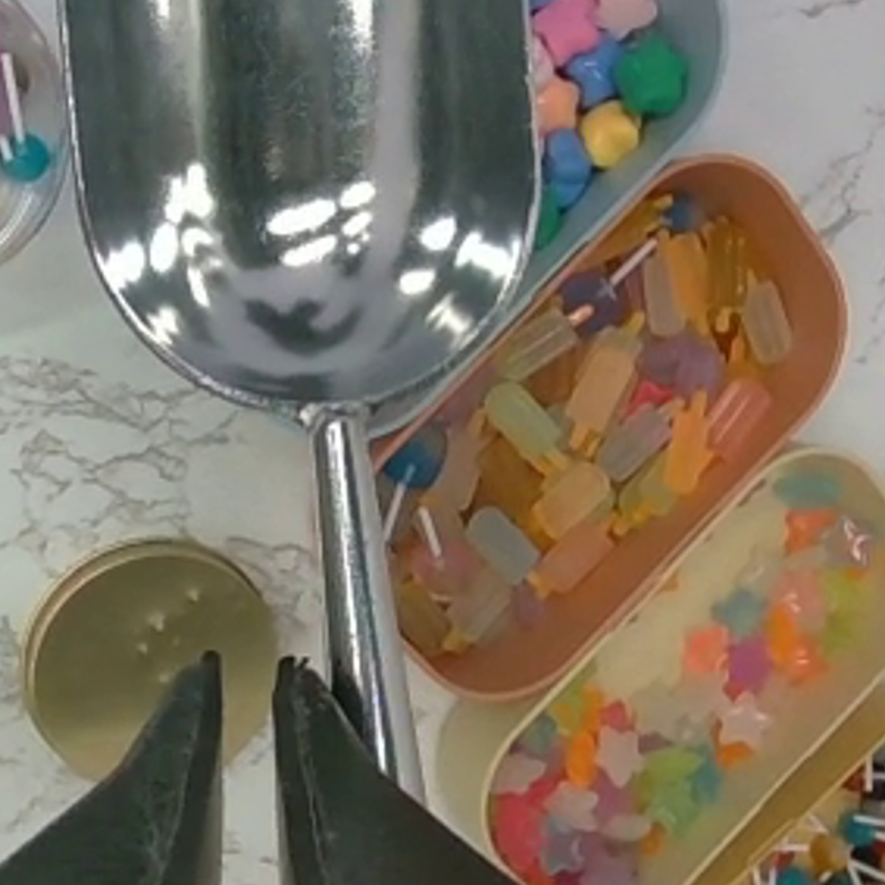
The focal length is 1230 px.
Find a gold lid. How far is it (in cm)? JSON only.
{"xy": [142, 608], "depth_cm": 39.0}
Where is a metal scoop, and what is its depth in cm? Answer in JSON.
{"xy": [295, 29], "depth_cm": 14.7}
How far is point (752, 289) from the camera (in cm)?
41.6
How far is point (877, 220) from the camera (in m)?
0.450
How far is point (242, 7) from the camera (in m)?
0.146
